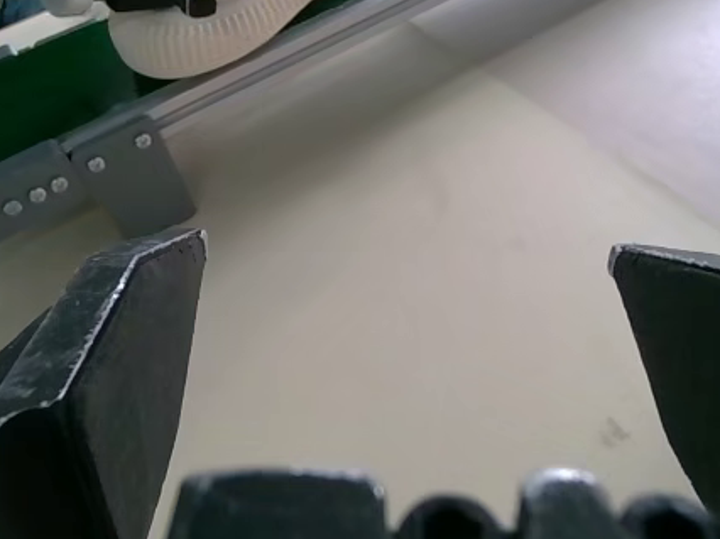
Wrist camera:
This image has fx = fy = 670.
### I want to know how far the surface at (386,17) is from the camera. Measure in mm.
355 mm

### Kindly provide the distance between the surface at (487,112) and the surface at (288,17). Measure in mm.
121 mm

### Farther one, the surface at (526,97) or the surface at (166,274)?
the surface at (526,97)

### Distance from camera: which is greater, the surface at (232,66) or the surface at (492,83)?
the surface at (492,83)

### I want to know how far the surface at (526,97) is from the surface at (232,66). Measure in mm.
162 mm

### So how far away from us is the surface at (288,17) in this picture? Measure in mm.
324 mm

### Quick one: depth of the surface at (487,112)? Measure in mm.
368 mm

